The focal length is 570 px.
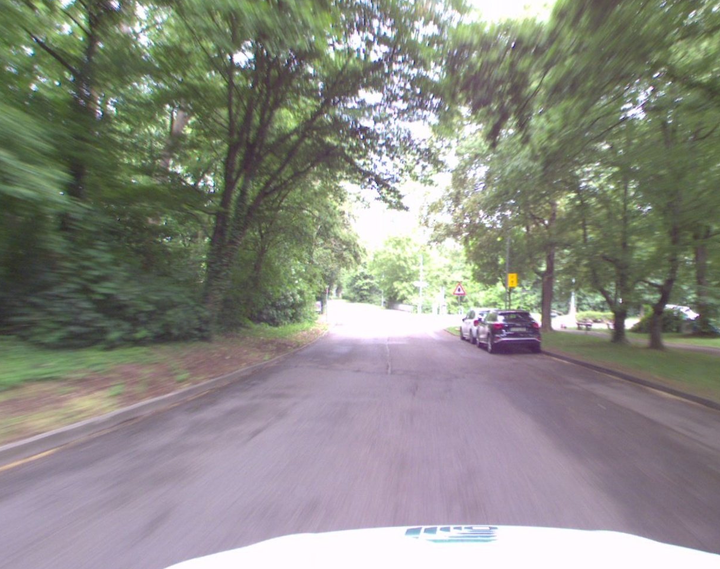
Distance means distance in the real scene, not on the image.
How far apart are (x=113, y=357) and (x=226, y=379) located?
2158 millimetres

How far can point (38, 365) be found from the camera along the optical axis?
9933mm

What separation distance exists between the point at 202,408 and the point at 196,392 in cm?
150

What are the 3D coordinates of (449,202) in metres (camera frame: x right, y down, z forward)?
(5.30, -4.62, 32.69)

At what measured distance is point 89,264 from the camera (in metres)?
11.3

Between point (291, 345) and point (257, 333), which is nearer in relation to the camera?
point (291, 345)

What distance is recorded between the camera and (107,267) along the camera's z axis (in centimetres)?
1175

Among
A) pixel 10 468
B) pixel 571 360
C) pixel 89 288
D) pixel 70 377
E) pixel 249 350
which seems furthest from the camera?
pixel 249 350

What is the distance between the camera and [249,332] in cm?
2473

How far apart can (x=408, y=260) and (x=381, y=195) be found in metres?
53.6

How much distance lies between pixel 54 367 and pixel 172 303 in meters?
5.52

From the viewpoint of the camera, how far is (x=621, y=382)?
11.1 meters

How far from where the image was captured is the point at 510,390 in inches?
416

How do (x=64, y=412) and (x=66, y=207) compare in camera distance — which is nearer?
(x=64, y=412)

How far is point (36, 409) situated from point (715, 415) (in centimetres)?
897

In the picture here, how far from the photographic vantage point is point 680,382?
32.9ft

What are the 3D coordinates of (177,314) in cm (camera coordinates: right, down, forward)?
(-443, 77, 1524)

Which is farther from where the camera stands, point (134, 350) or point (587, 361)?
point (587, 361)

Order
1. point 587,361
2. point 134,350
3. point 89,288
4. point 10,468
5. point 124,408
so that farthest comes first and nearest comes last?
point 587,361
point 134,350
point 89,288
point 124,408
point 10,468

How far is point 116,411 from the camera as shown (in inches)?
333

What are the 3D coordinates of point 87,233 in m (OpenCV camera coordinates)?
(-5.03, -0.92, 11.88)

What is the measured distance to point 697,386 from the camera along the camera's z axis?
30.5ft

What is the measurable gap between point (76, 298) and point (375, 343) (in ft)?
48.0
